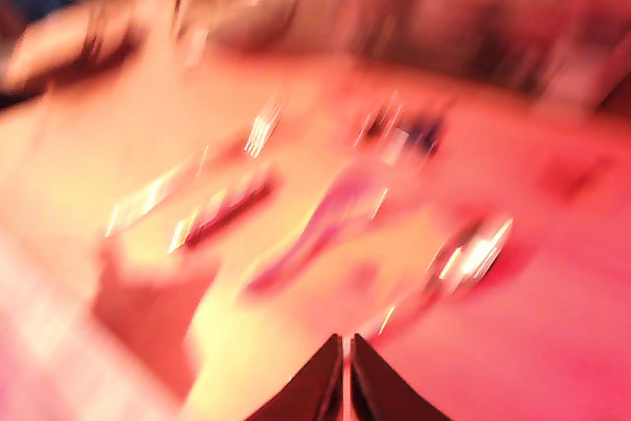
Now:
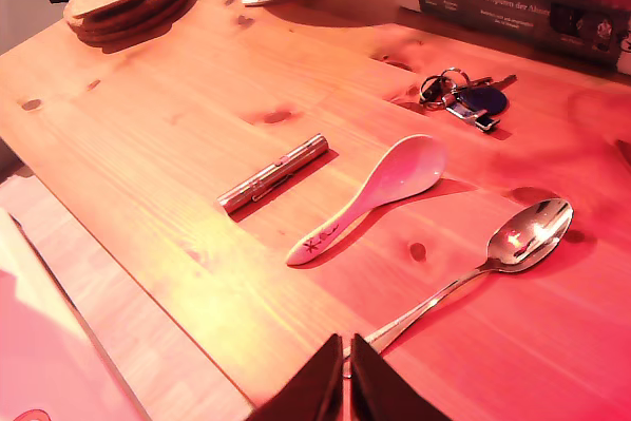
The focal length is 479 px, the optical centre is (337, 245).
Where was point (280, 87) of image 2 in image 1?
[227, 126]
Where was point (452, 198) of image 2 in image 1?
[391, 222]
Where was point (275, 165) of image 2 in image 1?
[225, 198]
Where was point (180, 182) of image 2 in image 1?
[132, 219]
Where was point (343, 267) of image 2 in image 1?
[293, 290]
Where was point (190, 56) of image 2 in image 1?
[139, 100]
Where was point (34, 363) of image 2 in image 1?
out of view
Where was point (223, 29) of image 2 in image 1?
[170, 74]
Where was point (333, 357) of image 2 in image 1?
on the gripper
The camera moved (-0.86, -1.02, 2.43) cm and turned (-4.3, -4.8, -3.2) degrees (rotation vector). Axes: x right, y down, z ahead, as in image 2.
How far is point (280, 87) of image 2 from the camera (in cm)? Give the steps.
Match in image 1: (227, 126)
Lens distortion: small
With the camera's turn undone = (227, 126) rotated by (4.3, 4.8, 3.2) degrees = (274, 84)
Shift in x = 274 − 280 = -6 px, too small to triangulate
Depth ≈ 52.5 cm
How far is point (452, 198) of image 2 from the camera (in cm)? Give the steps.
Match in image 1: (391, 222)
Lens distortion: small
With the camera's turn undone = (391, 222) rotated by (4.3, 4.8, 3.2) degrees = (435, 189)
Shift in x = 435 − 452 = -17 px
Pixels from centre = 435 − 337 = 98 px
Depth = (focal length × move right − pixels from centre × move ahead) ÷ shift = (479 × (-0.86) − 98 × 2.43) ÷ (-17) = (-411.94 − 238.14) ÷ (-17) = -650.08 ÷ (-17) = 38.2 cm
